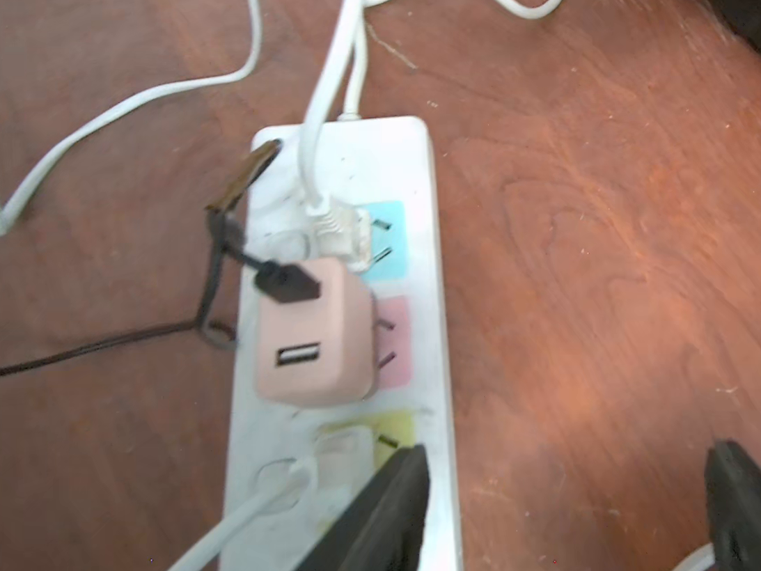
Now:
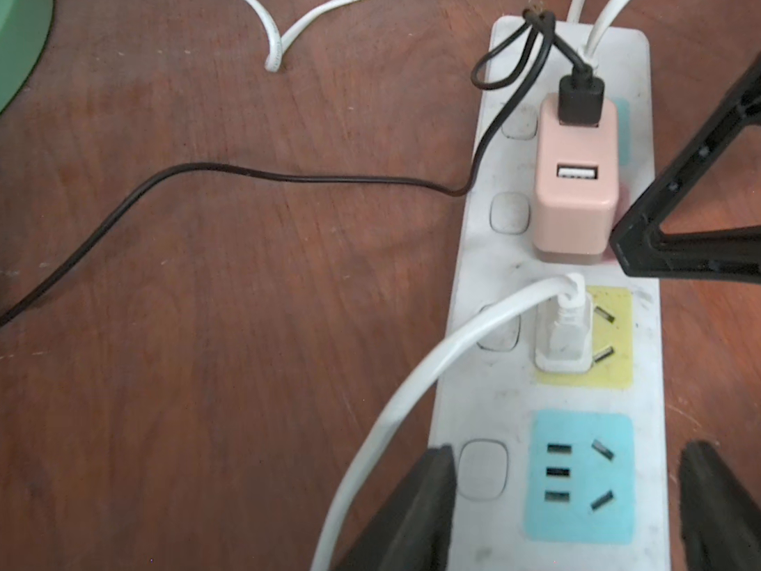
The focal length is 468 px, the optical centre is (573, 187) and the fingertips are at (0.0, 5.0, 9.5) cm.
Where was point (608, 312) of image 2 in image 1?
[390, 438]
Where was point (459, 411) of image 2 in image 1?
out of view
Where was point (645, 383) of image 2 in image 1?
[437, 495]
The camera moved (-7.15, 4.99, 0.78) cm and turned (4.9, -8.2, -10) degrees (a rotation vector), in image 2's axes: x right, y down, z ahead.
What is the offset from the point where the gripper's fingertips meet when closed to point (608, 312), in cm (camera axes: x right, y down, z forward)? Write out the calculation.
Match in image 1: (390, 438)
Lens distortion: small
Without the rotation = (390, 438) rotated by (-4.9, 8.2, 10) degrees = (413, 447)
Parallax in x = 413 − 608 = -195 px
Pixels from centre = 413 − 573 = -160 px
Depth = (focal length × move right − pixels from centre × move ahead) / parallax = (468 × (-7.15) − (-160) × 0.78) / (-195) = (-3346.2 − (-124.8)) / (-195) = -3221.4 / (-195) = 16.5 cm
Right of the camera ≈ 1.2 cm
Down from the camera ≈ 4.1 cm
Offset = (right, down, depth) − fingertips = (1.2, 4.1, 16.5) − (0.0, 5.0, 9.5) = (1.2, -0.9, 7.0) cm
If I closed now, would that point be between the fingertips? no
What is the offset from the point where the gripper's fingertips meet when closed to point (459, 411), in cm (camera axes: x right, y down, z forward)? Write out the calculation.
Match in image 1: out of view, so can't triangulate
Estimated depth ≈ 15.7 cm
Right of the camera ≈ -3.8 cm
Down from the camera ≈ 7.0 cm
Offset = (right, down, depth) − fingertips = (-3.8, 7.0, 15.7) − (0.0, 5.0, 9.5) = (-3.8, 2.0, 6.2) cm
If I closed now, would that point be between the fingertips? no
